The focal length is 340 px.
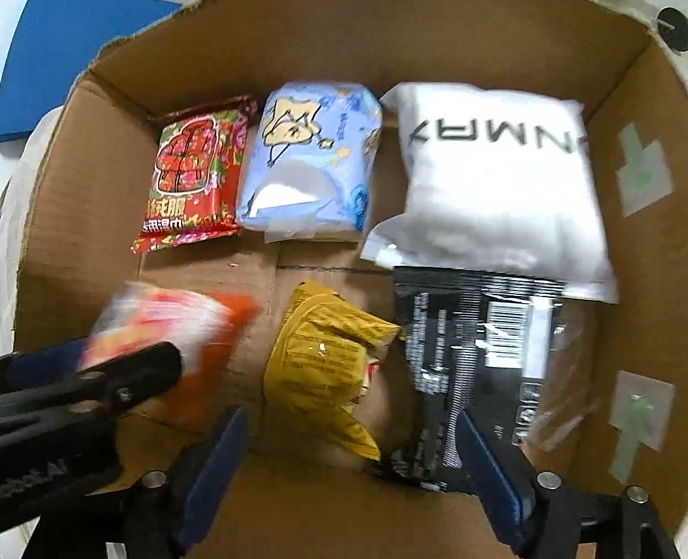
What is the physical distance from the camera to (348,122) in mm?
166

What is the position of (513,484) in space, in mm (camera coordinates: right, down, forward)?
(41, 48, 62)

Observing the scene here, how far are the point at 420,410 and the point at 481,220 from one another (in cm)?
8.8

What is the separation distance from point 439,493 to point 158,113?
1.056 ft

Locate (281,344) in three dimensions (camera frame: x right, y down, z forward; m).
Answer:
(-0.028, 0.029, 0.148)

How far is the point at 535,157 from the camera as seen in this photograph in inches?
4.69

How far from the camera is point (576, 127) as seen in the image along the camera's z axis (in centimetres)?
11.8

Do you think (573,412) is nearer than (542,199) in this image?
No

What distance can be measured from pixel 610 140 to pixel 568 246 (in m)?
0.099

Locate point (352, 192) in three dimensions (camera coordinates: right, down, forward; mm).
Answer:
(4, -42, 159)

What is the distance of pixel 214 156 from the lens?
18.8 centimetres

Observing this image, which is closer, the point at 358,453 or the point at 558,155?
the point at 558,155

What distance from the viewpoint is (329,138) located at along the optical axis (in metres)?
0.163

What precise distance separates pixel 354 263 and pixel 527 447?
0.149 meters

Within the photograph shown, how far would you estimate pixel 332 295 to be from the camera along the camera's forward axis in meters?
0.170

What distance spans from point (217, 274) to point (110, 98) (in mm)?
159

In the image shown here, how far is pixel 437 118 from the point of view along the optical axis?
134 millimetres

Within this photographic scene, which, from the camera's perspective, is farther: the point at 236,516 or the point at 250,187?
the point at 250,187

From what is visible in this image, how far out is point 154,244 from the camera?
0.190 metres

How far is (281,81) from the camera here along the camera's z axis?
186mm

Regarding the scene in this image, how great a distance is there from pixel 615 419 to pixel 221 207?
248mm

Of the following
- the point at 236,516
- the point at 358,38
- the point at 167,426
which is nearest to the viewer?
the point at 236,516

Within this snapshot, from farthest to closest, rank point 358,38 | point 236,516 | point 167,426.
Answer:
point 167,426 > point 358,38 > point 236,516
